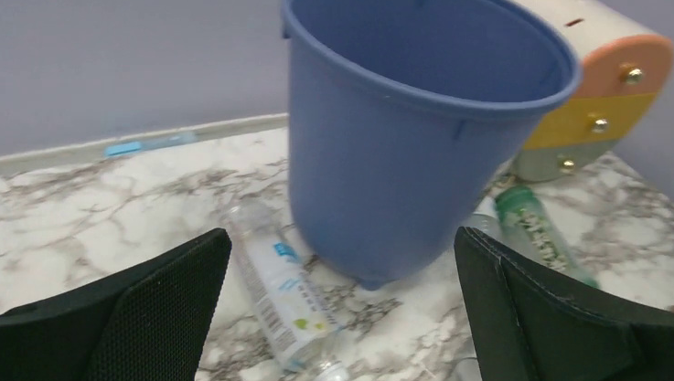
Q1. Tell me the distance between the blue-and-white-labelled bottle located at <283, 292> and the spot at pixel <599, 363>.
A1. 325 mm

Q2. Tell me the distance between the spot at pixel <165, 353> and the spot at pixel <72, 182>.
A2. 482 mm

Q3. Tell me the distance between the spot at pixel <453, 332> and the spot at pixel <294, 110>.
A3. 293 mm

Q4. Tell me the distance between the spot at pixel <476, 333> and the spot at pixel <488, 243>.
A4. 31 mm

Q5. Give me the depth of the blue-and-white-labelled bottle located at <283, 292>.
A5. 367 mm

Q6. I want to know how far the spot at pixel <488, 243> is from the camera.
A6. 119 mm

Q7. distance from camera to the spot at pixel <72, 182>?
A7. 495 mm

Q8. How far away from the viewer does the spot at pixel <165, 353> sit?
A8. 103 mm

